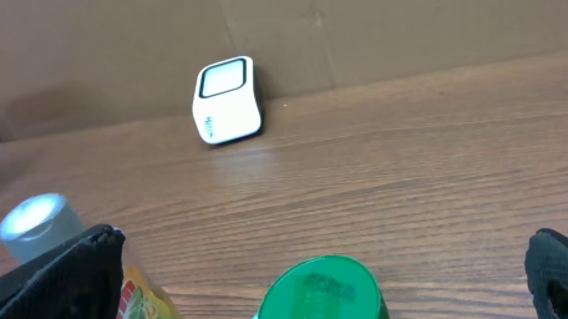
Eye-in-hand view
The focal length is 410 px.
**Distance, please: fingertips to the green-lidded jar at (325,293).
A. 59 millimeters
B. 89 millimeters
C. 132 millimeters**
C

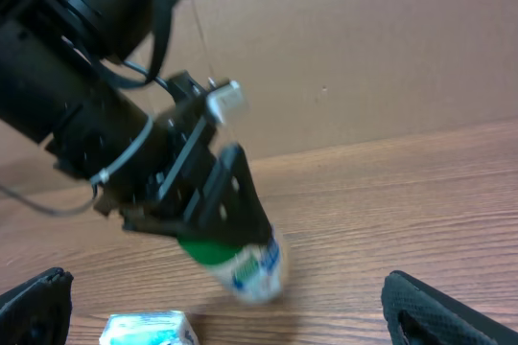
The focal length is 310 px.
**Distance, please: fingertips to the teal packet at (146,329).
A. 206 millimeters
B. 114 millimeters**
A

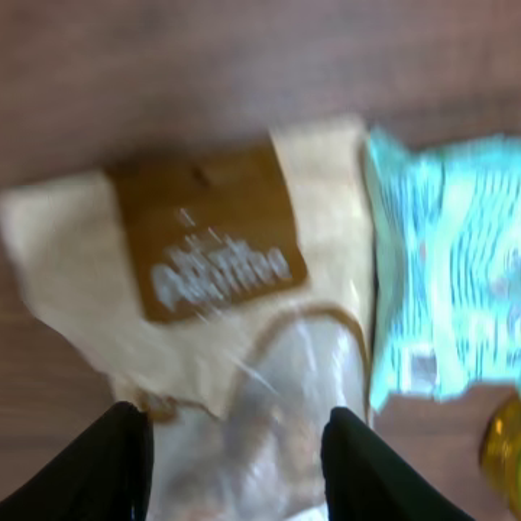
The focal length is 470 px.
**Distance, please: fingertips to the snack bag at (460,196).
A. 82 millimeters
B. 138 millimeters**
B

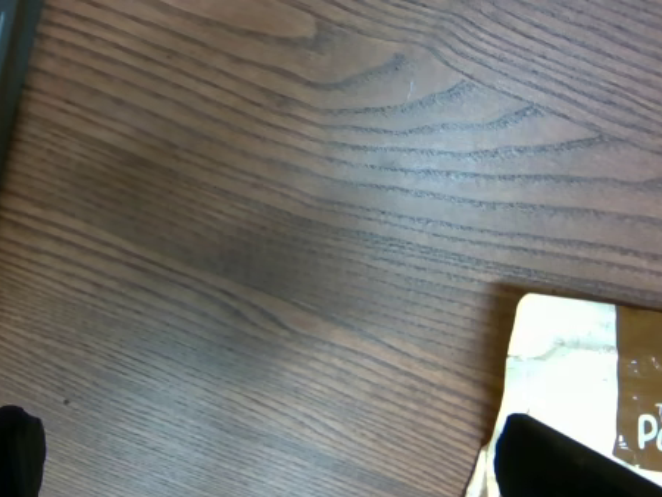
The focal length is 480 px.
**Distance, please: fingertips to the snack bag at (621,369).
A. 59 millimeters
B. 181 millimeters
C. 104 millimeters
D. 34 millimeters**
B

